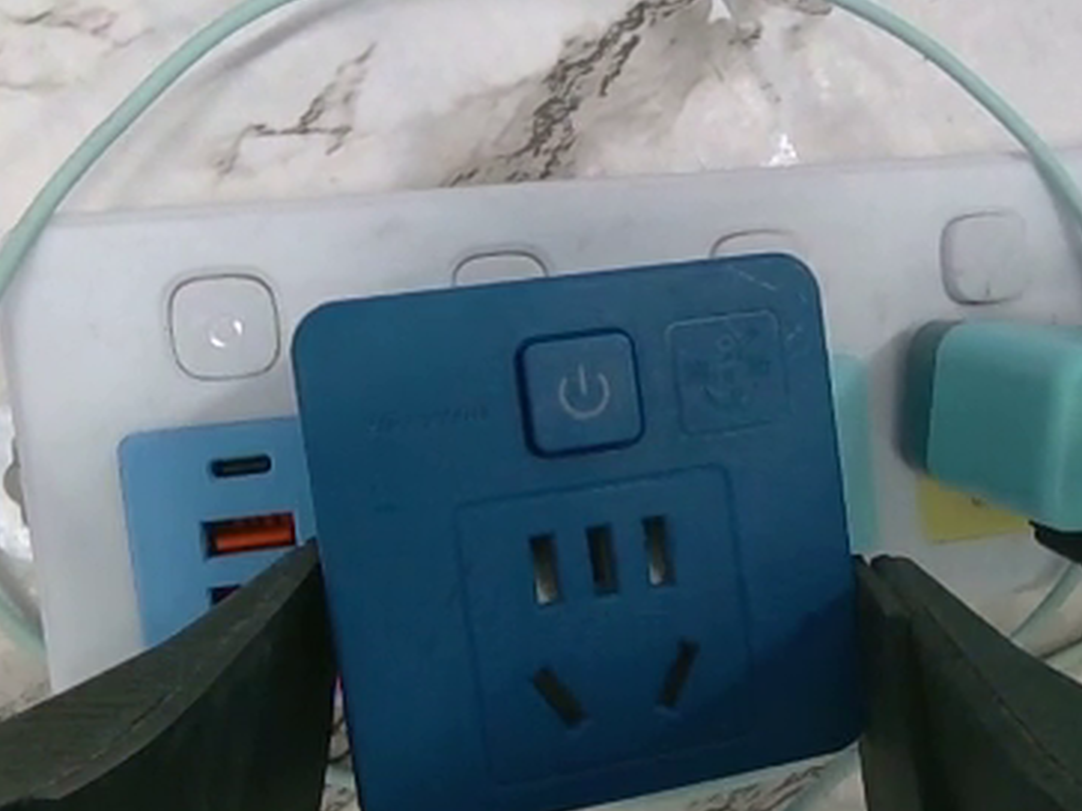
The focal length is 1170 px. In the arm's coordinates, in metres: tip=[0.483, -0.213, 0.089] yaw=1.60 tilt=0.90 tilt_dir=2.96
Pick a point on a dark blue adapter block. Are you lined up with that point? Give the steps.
Dark blue adapter block: pixel (579, 544)
Where the gripper would land if lowered straight down: (609, 582)
Gap right in the image ≈ -0.008 m
Gap up in the image ≈ 0.007 m
Image right, in the arm's axes = (cos(yaw), sin(yaw)) = (cos(1.60), sin(1.60)) = (-0.029, 1.000)
Image up, in the arm's axes = (-sin(yaw), cos(yaw)) = (-1.000, -0.029)
Move = gap right · image right + gap up · image up = -0.008 · (-0.029, 1.000) + 0.007 · (-1.000, -0.029) = (-0.007, -0.008) m
Goal = tip + move = (0.483, -0.213) + (-0.007, -0.008) = (0.476, -0.221) m
Distance to move = √((-0.007)² + (-0.008)²) = 0.011 m
Lined up (within 0.02 m)? 0.011 < 0.02, so yes
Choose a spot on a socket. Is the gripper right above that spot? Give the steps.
Socket: pixel (597, 228)
Where the gripper would land if lowered straight down: (609, 582)
Gap right in the image ≈ 0.006 m
Gap up in the image ≈ 0.052 m
Image right, in the arm's axes = (cos(yaw), sin(yaw)) = (cos(1.60), sin(1.60)) = (-0.029, 1.000)
Image up, in the arm's axes = (-sin(yaw), cos(yaw)) = (-1.000, -0.029)
Move = gap right · image right + gap up · image up = 0.006 · (-0.029, 1.000) + 0.052 · (-1.000, -0.029) = (-0.052, 0.004) m
Goal = tip + move = (0.483, -0.213) + (-0.052, 0.004) = (0.431, -0.209) m
Distance to move = √((-0.052)² + 0.004²) = 0.052 m
Lined up (within 0.02 m)? 0.052 ≥ 0.02, so no
